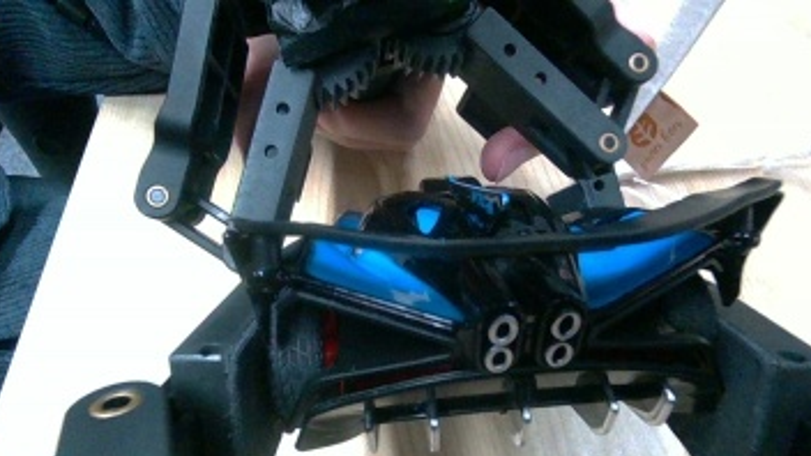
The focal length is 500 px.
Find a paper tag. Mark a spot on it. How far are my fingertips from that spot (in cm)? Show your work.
Where the fingertips would meet: pixel (460, 314), depth ~ 11.2 cm
Paper tag: pixel (664, 127), depth ~ 17.5 cm
Forward = object depth - fingertip depth = 17.5 - 11.2 = 6.3 cm
Right of the fingertips ~ 7.7 cm
Down from the fingertips ~ -6.1 cm
Distance = sqrt(forward**2 + right**2 + down**2) = sqrt(6.3**2 + 7.7**2 + (-6.1)**2) = 11.7 cm
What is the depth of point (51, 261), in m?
0.203
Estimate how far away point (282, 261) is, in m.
0.079
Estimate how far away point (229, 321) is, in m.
0.079
